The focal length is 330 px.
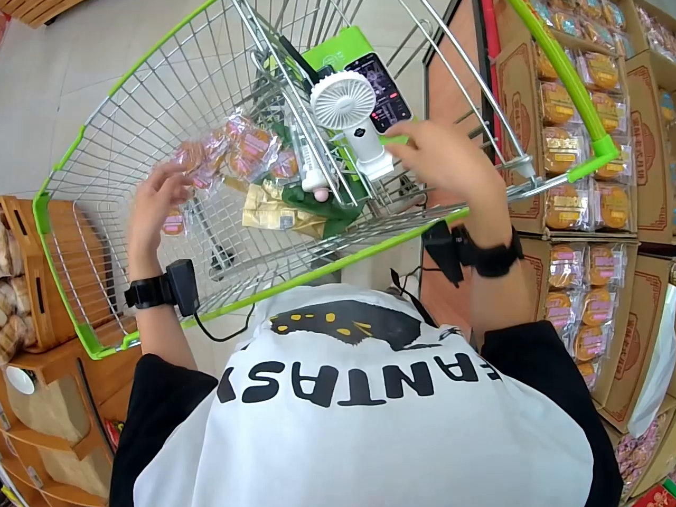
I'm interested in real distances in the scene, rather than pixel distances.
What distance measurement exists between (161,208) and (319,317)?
0.809 ft

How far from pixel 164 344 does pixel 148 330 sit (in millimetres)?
27

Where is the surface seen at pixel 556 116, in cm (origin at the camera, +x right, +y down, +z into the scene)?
(39.3, -23.8, 44.6)

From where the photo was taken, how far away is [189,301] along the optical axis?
38.3 cm

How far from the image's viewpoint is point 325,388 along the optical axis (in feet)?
0.694

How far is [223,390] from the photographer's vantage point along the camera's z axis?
0.220m

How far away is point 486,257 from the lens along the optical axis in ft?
0.945

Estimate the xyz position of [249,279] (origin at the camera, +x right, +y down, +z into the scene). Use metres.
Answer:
(-0.238, 0.071, 0.846)

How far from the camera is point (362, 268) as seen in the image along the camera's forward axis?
1.273 m

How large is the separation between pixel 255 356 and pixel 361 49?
54.4 centimetres

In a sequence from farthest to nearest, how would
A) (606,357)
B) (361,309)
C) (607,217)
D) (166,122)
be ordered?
(166,122), (606,357), (607,217), (361,309)

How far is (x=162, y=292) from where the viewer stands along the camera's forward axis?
0.366 m

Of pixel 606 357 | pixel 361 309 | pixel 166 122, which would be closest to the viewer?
pixel 361 309

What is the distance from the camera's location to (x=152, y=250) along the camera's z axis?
0.369 meters

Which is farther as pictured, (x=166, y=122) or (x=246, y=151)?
(x=246, y=151)

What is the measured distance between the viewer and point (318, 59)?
0.532 metres

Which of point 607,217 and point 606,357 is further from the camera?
point 606,357

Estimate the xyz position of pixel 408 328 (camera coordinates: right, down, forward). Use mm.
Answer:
(79, 85, 354)

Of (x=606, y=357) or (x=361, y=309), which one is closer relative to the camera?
(x=361, y=309)

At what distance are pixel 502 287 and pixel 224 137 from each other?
75.4 cm

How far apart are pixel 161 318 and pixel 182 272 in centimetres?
6.7

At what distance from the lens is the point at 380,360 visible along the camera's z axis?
0.807 ft

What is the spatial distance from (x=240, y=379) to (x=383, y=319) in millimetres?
184
